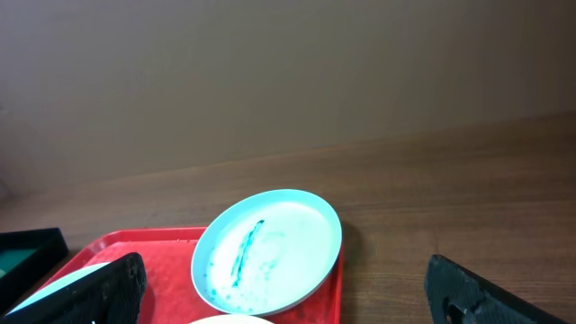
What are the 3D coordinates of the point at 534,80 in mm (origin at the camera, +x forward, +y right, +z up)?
(500, 431, 139)

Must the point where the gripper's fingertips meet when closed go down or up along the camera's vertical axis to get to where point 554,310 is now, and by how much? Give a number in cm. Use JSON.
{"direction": "down", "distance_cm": 8.6}

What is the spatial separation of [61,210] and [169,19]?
496mm

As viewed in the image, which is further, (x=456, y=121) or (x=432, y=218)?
(x=456, y=121)

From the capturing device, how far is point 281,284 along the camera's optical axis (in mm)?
311

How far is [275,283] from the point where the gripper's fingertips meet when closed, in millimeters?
241

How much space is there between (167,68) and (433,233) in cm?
56.7

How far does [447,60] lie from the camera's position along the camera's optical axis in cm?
50.9

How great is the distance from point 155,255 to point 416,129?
51.3 cm

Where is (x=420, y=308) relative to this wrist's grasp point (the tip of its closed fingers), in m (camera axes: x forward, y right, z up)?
(0.166, 0.122, -0.098)

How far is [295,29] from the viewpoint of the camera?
528 millimetres

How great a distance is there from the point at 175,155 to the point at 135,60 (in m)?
0.224

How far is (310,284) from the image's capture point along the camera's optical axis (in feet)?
0.983

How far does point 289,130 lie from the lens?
622mm

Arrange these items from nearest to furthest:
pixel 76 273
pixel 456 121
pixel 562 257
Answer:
pixel 562 257 < pixel 76 273 < pixel 456 121

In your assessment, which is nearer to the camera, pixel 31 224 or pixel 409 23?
pixel 409 23

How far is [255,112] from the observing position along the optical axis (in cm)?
61.6

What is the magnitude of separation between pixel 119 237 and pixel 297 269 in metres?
0.322

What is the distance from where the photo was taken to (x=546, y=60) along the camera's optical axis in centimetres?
48.4

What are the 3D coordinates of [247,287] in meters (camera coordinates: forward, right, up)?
(0.320, -0.041, -0.139)

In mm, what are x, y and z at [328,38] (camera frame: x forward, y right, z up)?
(526, 77, 222)

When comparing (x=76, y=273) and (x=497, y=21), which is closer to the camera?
(x=76, y=273)

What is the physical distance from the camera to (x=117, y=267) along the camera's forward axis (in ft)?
0.263

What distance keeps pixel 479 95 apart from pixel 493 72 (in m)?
0.044

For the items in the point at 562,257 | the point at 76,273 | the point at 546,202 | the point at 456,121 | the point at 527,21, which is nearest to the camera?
the point at 562,257

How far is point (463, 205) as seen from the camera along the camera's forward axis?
0.366 meters

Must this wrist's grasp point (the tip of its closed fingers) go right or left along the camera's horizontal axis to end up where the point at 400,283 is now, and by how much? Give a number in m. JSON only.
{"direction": "right", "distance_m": 0.115}
